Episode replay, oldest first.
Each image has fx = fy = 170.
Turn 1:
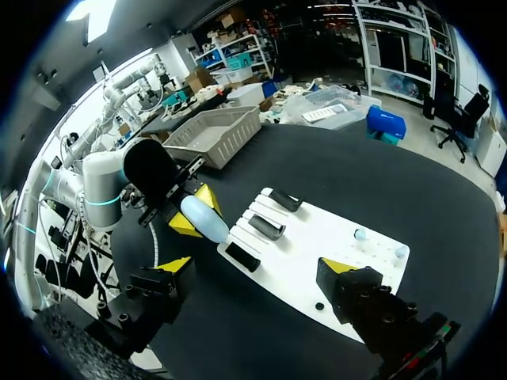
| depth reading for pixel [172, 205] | 7 inches |
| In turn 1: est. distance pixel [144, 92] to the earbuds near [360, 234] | 88 inches |
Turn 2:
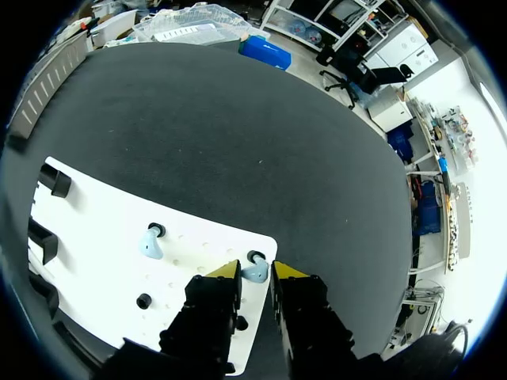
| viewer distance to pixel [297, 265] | 6 inches |
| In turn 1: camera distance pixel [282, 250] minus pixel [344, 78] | -92 inches |
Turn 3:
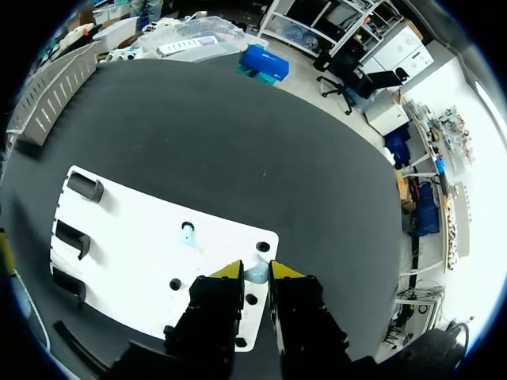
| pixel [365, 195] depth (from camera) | 11 inches |
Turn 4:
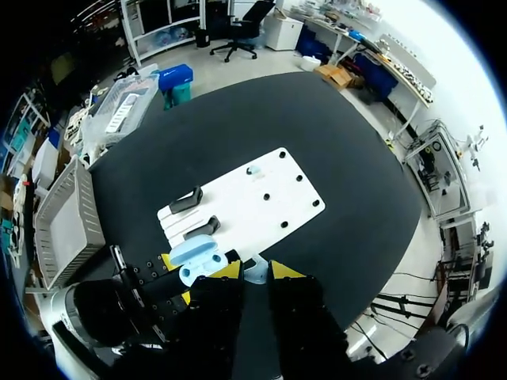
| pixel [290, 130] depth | 15 inches |
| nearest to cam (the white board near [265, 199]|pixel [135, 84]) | the white board near [265, 199] |
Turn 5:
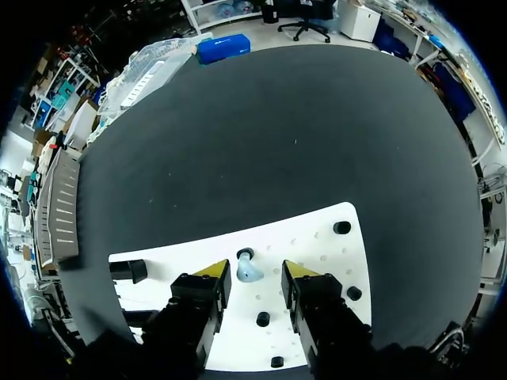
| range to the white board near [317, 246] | 5 inches |
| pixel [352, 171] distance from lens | 6 inches |
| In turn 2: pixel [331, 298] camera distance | 6 inches |
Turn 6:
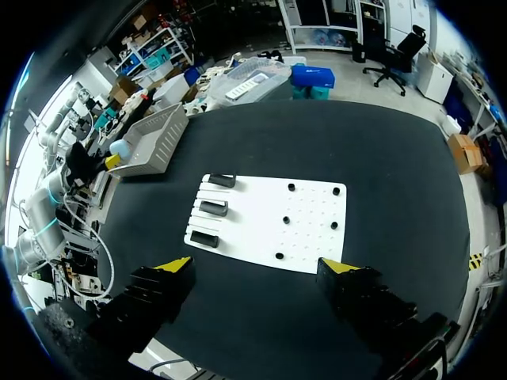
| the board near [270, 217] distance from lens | 11 inches |
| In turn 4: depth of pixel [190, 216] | 11 inches |
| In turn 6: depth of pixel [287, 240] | 10 inches |
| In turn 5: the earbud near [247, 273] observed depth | 4 inches |
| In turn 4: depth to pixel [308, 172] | 14 inches |
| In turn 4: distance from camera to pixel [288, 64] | 68 inches |
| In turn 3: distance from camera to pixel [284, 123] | 10 inches |
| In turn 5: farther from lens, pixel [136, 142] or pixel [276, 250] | pixel [136, 142] |
